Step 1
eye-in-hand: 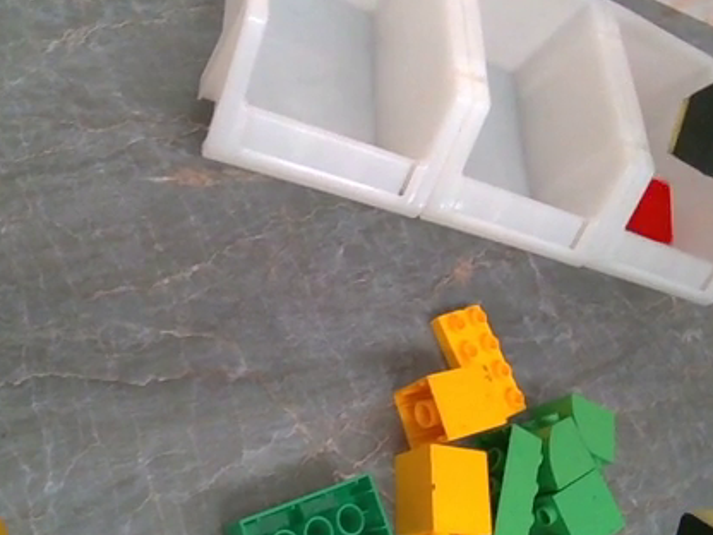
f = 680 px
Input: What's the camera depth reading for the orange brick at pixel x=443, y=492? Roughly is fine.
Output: Approximately 29 centimetres.
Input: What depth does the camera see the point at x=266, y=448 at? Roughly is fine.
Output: Approximately 30 centimetres.
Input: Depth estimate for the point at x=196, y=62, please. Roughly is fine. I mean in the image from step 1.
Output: Approximately 37 centimetres.
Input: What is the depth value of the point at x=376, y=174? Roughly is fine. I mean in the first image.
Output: Approximately 35 centimetres.
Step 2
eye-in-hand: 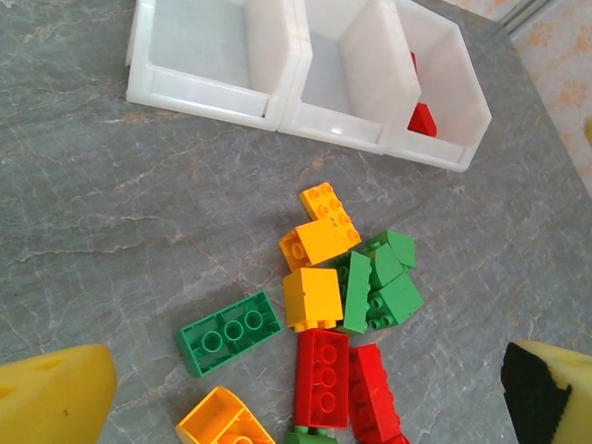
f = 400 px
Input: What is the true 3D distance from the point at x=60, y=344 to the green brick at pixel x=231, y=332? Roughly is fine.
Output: Approximately 10 centimetres.
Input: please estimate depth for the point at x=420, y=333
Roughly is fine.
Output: Approximately 37 centimetres.
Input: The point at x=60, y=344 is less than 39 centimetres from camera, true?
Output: Yes.
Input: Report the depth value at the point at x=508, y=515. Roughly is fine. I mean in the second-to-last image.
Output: Approximately 31 centimetres.
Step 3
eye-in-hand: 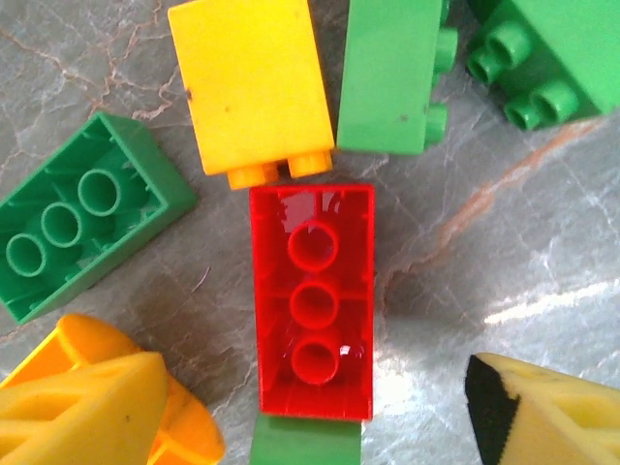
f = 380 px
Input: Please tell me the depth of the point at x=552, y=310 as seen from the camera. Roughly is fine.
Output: Approximately 11 centimetres.
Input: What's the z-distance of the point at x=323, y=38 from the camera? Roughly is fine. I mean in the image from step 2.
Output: Approximately 46 centimetres.
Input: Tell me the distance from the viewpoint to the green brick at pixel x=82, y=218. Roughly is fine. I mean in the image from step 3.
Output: Approximately 11 centimetres.
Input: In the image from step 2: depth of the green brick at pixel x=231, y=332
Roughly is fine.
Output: Approximately 27 centimetres.
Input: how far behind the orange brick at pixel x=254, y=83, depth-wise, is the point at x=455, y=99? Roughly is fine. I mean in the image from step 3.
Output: Approximately 2 centimetres.
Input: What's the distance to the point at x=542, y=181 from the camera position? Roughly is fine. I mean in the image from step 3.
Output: Approximately 11 centimetres.
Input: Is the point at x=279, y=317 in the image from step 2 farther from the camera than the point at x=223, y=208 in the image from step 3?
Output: Yes.
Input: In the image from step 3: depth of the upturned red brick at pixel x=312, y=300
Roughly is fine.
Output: Approximately 10 centimetres.
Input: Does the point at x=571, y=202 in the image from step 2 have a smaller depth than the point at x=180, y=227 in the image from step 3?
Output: No.
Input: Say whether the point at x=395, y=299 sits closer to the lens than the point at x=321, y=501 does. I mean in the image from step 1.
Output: No.
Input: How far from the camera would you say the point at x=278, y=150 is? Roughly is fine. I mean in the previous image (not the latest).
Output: Approximately 37 centimetres.
